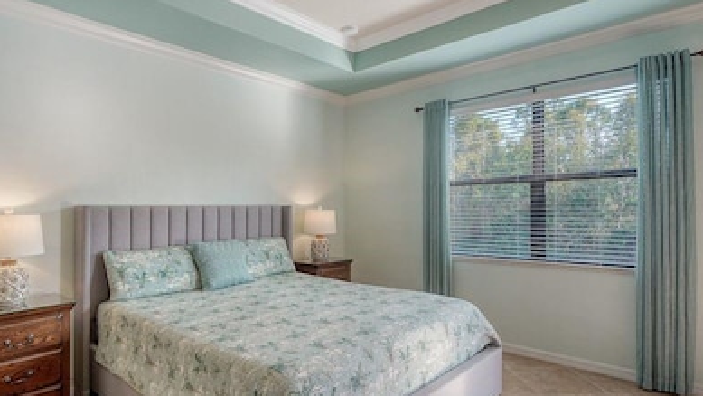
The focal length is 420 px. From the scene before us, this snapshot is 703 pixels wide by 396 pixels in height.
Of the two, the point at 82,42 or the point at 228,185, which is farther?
the point at 228,185

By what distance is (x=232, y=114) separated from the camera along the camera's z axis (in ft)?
12.9

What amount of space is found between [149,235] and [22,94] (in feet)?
4.25

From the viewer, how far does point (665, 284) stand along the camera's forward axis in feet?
10.9

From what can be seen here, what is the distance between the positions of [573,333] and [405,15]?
3083 millimetres

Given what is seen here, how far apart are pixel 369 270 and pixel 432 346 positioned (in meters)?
2.72

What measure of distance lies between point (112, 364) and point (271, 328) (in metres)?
1.17

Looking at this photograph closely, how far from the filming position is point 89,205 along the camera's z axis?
2.85 meters

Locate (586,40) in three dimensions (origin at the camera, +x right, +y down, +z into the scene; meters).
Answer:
(1.87, -1.28, 3.73)

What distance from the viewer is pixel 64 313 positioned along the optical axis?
7.60ft

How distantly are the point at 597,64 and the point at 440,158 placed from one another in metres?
1.47

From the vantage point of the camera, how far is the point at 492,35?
3.55 m

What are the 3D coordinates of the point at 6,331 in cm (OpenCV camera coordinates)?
(-192, 74, 206)

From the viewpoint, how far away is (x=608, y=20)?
3.43 m

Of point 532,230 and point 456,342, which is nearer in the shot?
point 456,342

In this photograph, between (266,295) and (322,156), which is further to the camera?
(322,156)

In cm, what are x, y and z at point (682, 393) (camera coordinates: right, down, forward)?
(229, 139, 325)

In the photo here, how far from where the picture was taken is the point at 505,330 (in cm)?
415

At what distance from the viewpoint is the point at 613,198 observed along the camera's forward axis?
12.0 ft

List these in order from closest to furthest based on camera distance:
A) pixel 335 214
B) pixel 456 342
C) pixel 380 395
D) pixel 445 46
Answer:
1. pixel 380 395
2. pixel 456 342
3. pixel 445 46
4. pixel 335 214

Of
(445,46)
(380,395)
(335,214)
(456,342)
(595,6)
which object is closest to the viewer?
(380,395)

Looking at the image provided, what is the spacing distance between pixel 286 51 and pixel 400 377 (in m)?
2.73

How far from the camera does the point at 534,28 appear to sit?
346 centimetres
